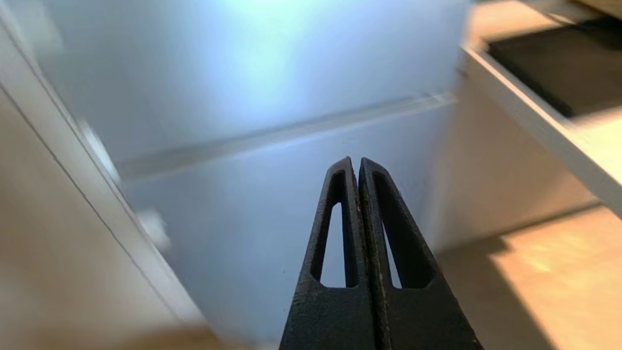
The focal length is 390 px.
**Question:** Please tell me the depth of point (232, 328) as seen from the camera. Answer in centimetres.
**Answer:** Approx. 104.4cm

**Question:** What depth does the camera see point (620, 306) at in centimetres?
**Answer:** Approx. 118.2cm

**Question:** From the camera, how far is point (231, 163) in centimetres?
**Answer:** Approx. 67.1cm

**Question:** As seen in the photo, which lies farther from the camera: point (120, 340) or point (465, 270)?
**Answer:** Point (465, 270)

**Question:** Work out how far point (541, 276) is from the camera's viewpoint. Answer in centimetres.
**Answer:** Approx. 126.7cm

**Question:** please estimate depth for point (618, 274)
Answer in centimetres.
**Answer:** Approx. 125.1cm

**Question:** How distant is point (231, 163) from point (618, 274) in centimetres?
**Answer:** Approx. 137.0cm

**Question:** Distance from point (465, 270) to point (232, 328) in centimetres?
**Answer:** Approx. 79.8cm

